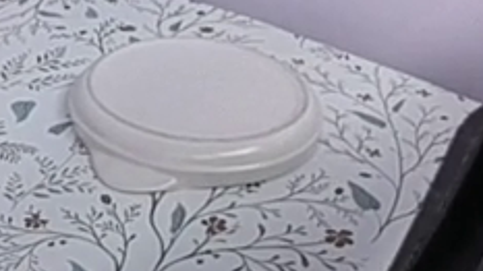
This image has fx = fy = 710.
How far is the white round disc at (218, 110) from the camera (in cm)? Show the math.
Physical size ≈ 17.3 cm
Edge pixels: (71, 117), (318, 106)
Size in the image = √((318 - 71)² + (117 - 106)²) = 247 px
Depth = focal length × physical size / size in the image = 710 × 17.3 / 247 = 49.7 cm
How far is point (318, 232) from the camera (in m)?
0.426
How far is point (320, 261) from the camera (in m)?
0.404
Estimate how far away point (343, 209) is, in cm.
44.9
